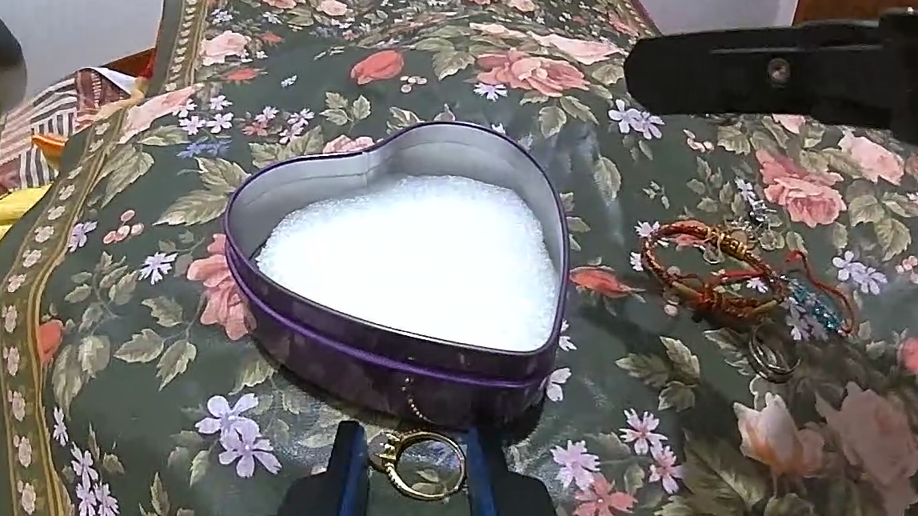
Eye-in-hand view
As for the heart-shaped tin and the floral bedspread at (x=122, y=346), the farther away is the floral bedspread.
Width-wise, the heart-shaped tin comes in at 85 mm.
The heart-shaped tin at (x=380, y=368) and the floral bedspread at (x=122, y=346) are 93 mm apart.
